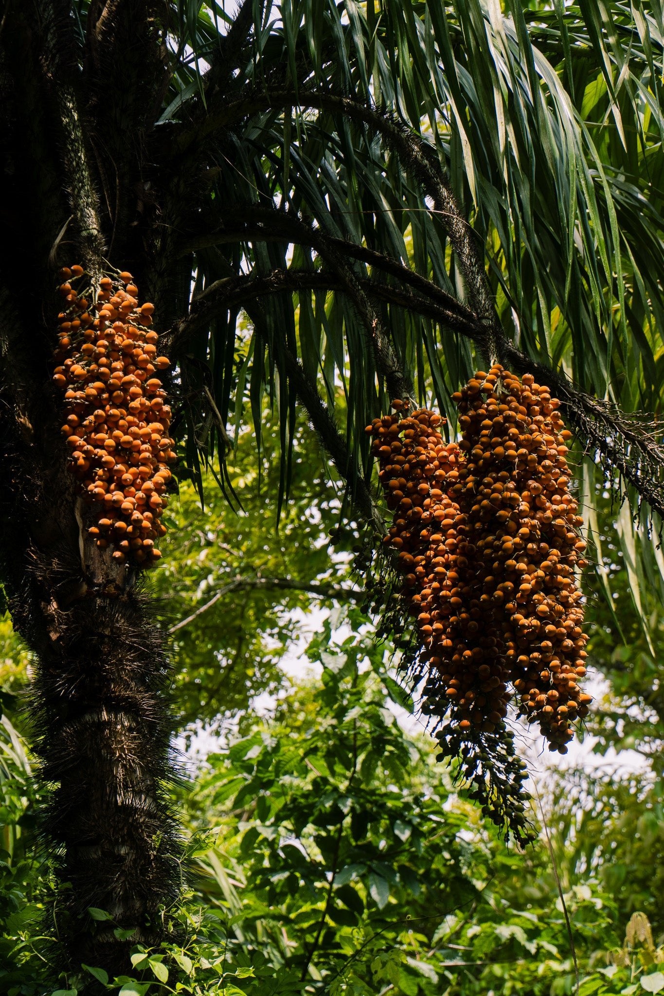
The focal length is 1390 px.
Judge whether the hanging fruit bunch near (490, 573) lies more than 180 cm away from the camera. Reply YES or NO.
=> YES
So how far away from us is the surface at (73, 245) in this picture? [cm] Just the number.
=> 332
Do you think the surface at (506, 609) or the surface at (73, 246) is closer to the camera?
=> surface at (506, 609)
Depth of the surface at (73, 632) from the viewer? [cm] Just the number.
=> 316
